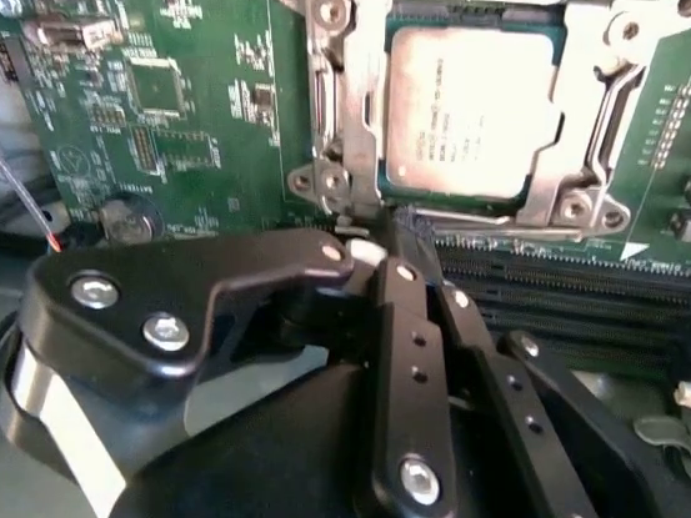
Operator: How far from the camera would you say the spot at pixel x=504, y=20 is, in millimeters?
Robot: I'd estimate 115 mm.
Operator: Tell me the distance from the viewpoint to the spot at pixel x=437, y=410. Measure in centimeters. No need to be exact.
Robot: That's 8 cm.
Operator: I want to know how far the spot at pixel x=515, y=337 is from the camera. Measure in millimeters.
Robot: Close to 116 mm.
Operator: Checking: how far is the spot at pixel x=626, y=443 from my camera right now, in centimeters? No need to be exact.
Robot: Close to 10 cm.
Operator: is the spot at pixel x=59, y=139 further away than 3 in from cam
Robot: Yes.
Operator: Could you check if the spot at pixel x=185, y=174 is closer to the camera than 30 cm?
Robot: Yes.
